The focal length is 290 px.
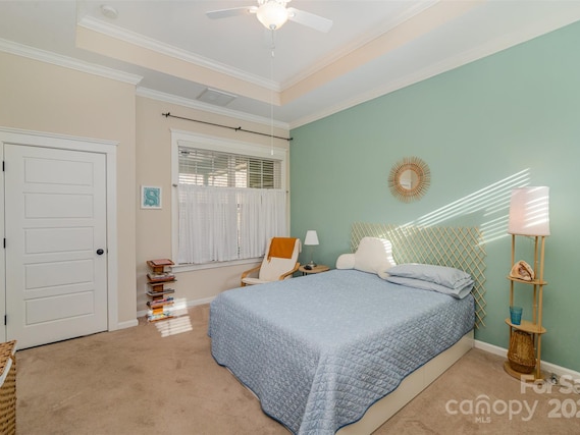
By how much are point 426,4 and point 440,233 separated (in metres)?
2.03

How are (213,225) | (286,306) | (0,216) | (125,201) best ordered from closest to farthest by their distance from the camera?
(286,306) → (0,216) → (125,201) → (213,225)

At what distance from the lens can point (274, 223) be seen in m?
4.75

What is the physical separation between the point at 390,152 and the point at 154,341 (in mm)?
3267

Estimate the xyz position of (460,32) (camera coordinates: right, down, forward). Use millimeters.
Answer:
(1420, -1546, 2360)

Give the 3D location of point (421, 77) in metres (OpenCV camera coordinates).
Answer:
(1.40, -1.49, 3.03)

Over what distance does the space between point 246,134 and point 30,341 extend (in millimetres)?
3446

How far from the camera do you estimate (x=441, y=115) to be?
2889mm

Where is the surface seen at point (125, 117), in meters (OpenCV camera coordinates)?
(-1.81, -1.10, 3.26)

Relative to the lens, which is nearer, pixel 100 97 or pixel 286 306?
pixel 286 306

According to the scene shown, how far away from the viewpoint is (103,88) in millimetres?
3109

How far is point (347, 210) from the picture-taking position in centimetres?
396

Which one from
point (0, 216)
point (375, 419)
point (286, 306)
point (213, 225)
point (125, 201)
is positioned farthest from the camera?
point (213, 225)

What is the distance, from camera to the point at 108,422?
5.92 ft

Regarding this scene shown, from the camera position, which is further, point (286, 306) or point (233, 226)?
point (233, 226)

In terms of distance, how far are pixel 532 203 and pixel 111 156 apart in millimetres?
3894

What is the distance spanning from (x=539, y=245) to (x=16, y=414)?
3.91 metres

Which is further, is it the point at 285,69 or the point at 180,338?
the point at 285,69

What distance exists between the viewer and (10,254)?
2725mm

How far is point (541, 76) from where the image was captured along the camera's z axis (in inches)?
88.3

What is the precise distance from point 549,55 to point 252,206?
11.9 ft

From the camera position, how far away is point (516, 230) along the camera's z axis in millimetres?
2127

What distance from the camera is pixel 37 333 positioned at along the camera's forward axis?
9.35 feet
